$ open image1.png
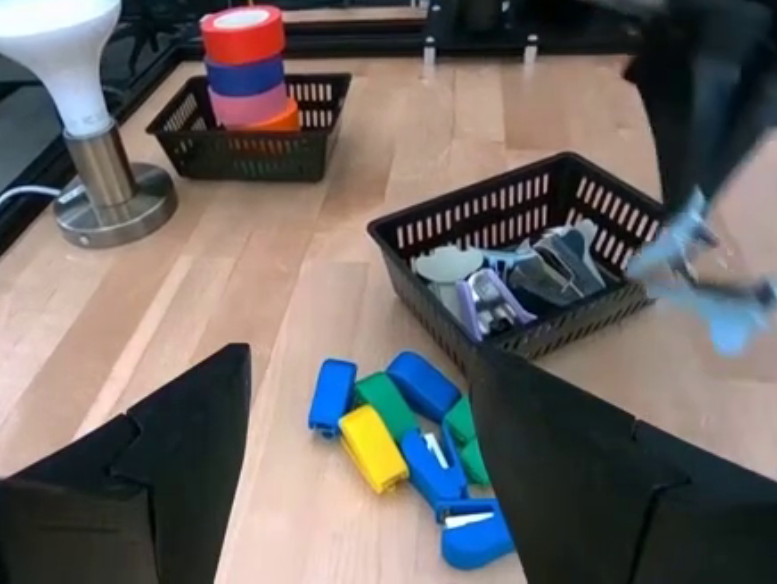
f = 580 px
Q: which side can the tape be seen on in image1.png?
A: Left
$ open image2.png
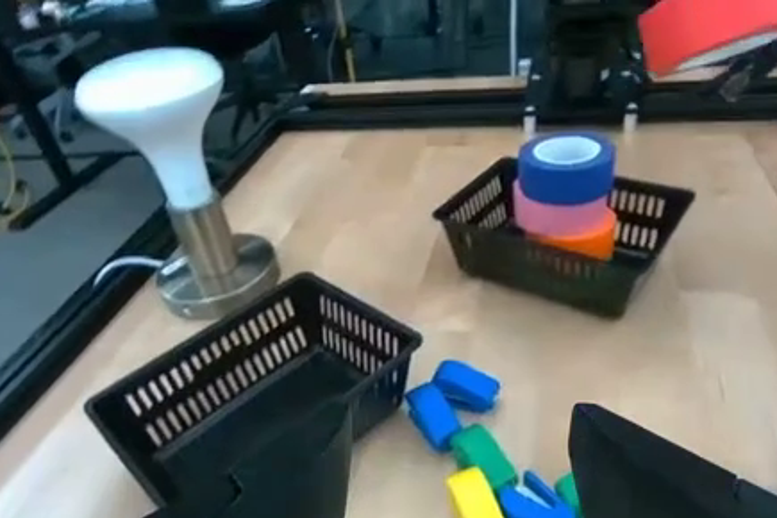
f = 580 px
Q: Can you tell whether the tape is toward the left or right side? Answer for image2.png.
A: Right
